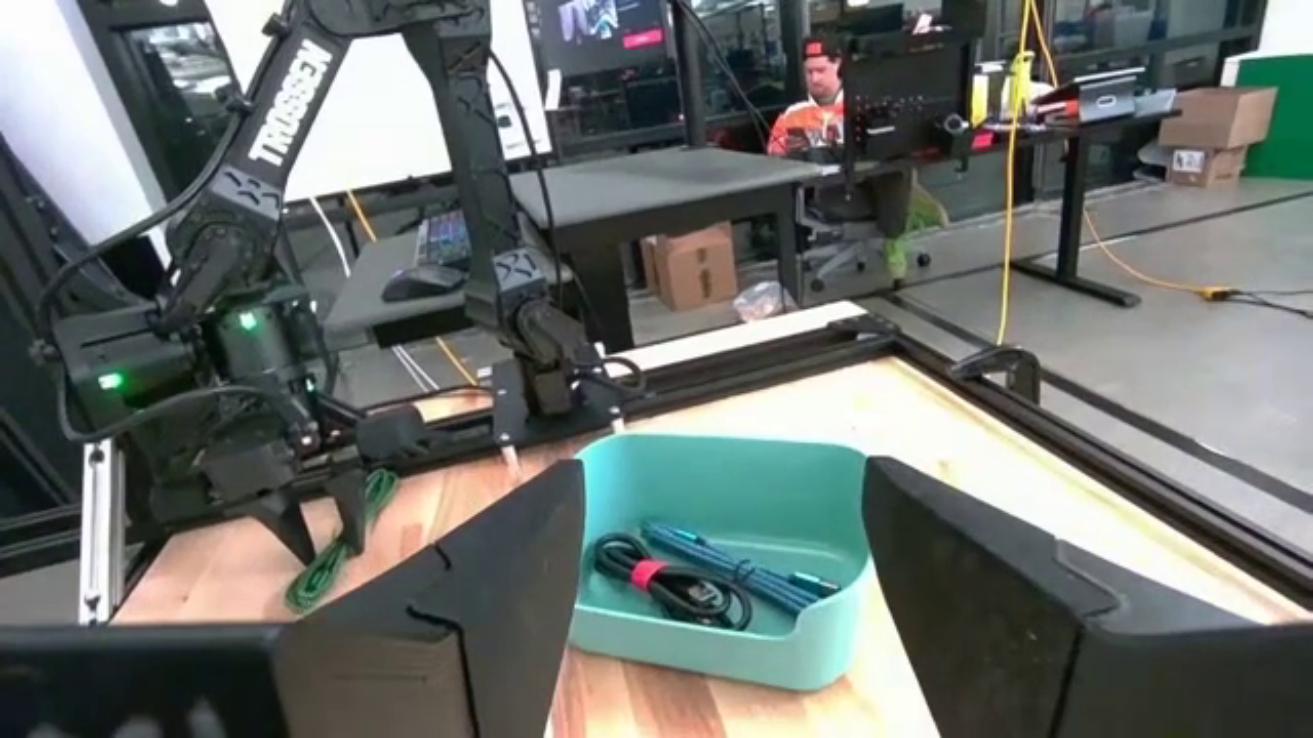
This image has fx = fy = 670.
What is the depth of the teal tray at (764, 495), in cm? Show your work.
Real size ≈ 15.0 cm
Opposite edges: (716, 674), (730, 439)
Size in pixels = √((730 - 716)² + (674 - 439)²) = 235 px
Depth = focal length × real size / size in pixels = 670 × 15.0 / 235 = 42.8 cm
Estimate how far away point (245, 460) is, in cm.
41.6
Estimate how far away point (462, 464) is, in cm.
63.2
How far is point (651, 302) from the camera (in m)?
3.491
